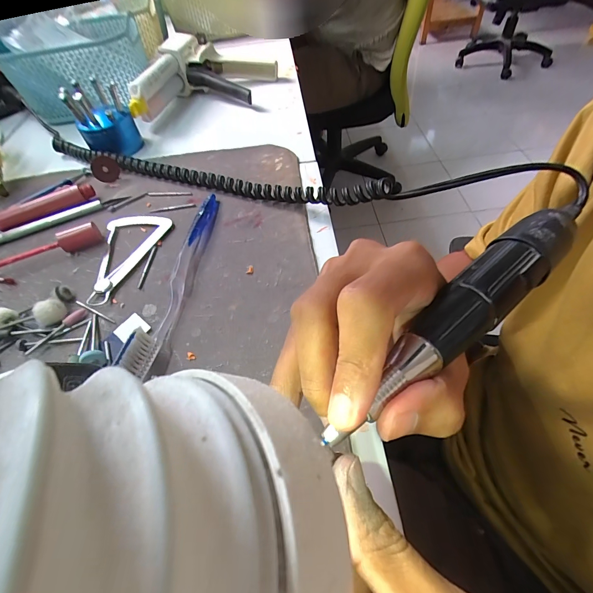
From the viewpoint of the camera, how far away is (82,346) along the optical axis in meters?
0.22

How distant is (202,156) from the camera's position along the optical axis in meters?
0.36

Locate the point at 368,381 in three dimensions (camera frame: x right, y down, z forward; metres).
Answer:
(0.025, 0.029, 0.111)

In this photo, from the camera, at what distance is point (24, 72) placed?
38.4 cm

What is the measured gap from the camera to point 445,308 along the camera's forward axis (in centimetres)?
13.5

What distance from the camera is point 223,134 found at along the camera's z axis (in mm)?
496

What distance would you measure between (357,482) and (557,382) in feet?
0.68

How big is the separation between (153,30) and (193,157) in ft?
0.93

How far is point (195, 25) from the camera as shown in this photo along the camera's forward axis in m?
0.57

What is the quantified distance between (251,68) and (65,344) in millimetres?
432

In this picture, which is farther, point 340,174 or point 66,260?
point 340,174

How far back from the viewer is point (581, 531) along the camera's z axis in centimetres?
23.0

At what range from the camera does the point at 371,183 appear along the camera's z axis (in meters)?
0.24

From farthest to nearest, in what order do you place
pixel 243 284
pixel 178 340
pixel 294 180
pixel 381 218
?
pixel 381 218
pixel 294 180
pixel 243 284
pixel 178 340

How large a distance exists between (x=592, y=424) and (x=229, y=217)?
0.31 metres

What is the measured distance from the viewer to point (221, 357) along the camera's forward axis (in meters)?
0.21

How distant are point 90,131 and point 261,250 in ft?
0.83

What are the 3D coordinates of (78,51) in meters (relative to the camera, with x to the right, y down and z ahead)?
(-0.252, -0.284, 0.378)

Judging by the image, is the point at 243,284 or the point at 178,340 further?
the point at 243,284

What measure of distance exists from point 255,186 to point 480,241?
0.24 metres

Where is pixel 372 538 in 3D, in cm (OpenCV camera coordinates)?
(2.4, 7.5, 10.1)

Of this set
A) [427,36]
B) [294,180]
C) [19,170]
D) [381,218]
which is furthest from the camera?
[427,36]
